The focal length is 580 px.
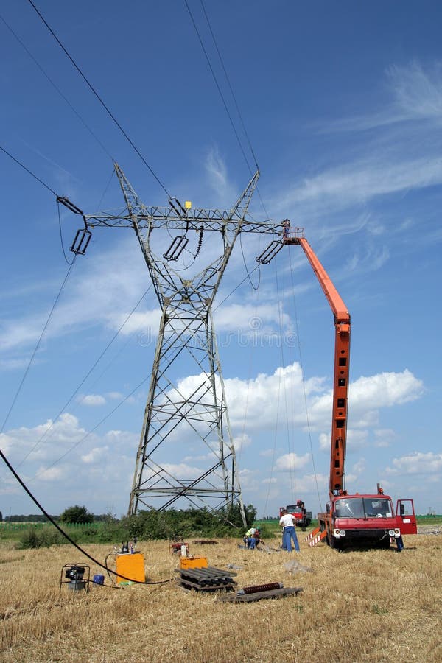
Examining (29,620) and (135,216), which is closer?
(29,620)

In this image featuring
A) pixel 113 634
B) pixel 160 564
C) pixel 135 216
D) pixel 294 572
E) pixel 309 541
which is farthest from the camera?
pixel 135 216

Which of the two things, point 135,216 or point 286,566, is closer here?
point 286,566

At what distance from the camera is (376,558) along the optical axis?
54.7 feet

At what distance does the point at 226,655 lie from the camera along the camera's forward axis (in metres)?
7.66

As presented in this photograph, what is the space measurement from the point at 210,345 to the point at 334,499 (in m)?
10.7

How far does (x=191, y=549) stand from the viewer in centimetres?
2270

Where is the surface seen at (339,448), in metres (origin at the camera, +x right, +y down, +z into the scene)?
(4.43, 4.35, 21.72)

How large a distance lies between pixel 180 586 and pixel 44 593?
10.0 ft

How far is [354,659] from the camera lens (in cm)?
741

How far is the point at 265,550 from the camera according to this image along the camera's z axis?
70.0 feet

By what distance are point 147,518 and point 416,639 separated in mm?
22350

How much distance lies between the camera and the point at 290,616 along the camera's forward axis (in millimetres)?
9477

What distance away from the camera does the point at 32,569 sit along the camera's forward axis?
17.6 metres

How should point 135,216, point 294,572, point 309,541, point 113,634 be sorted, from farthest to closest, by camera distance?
point 135,216 → point 309,541 → point 294,572 → point 113,634

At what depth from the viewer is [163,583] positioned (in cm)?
1372

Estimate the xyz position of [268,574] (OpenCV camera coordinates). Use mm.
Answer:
(1164, 5963, 14281)

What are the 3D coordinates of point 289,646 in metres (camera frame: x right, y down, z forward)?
(0.95, 4.35, 8.06)

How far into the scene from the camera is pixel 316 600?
10.8 meters

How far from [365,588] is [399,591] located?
0.64m

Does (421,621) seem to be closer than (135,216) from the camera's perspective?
Yes

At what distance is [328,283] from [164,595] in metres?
15.1

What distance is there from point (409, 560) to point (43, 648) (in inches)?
448
